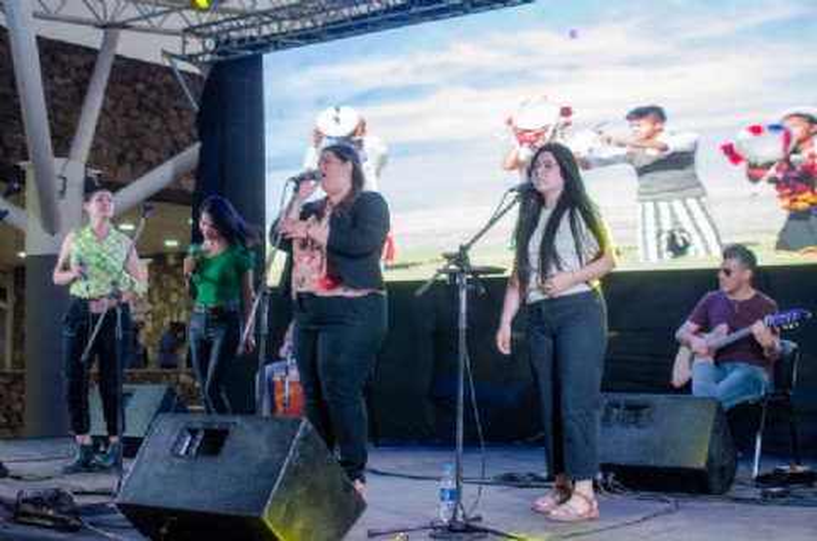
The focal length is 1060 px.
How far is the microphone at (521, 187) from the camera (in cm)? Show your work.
Edge pixels: (510, 191), (533, 183)
Real size across the line of sight ≈ 8.9 cm
Size in the image = √((533 − 510)² + (191 − 183)²) = 24 px
Depth = focal length × real size / size in the image = 1060 × 8.9 / 24 = 393.1 cm
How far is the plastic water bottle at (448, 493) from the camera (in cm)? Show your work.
Edge pixels: (449, 464), (446, 523)
Real size across the line of sight ≈ 21.8 cm
Size in the image = √((449 − 446)² + (523 − 464)²) = 59 px
Depth = focal length × real size / size in the image = 1060 × 21.8 / 59 = 391.7 cm
